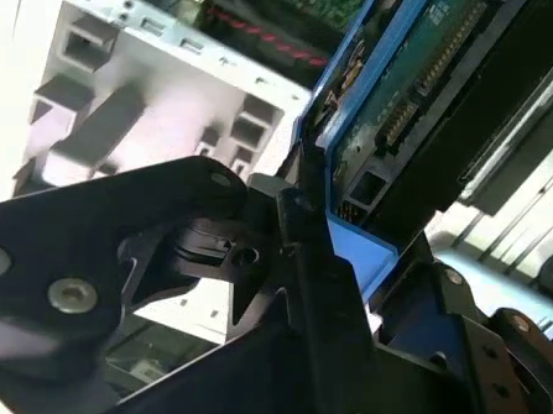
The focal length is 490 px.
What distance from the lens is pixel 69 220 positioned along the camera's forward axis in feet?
0.267

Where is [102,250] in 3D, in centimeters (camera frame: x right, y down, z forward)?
(-2.7, 0.7, 7.9)

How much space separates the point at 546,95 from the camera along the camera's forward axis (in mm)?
277

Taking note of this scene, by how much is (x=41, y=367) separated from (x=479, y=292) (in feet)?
1.768

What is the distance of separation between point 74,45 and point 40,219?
1.265 ft

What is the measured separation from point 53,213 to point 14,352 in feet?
0.080

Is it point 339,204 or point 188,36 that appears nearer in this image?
point 339,204

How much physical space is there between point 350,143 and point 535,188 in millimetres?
438

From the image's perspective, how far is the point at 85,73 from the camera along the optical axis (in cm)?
46.0

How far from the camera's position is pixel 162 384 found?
0.219 feet

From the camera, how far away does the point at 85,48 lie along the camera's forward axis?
0.425 m

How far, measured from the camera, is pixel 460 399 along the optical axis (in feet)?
0.264

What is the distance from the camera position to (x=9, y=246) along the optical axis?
2.85 inches

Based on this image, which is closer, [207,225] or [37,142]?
[207,225]

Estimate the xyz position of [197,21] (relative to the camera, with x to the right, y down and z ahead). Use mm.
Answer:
(-44, -104, 282)

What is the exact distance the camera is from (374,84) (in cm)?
14.4

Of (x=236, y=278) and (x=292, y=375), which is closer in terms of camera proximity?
(x=292, y=375)

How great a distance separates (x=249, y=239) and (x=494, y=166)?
0.789 ft

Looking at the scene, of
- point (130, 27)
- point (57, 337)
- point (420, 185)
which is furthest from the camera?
point (130, 27)

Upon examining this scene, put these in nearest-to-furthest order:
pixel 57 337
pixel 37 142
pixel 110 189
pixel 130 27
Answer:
pixel 57 337 → pixel 110 189 → pixel 130 27 → pixel 37 142

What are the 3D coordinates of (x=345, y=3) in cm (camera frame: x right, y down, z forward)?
(5.7, -16.6, 40.1)

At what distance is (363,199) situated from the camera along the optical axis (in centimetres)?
12.8
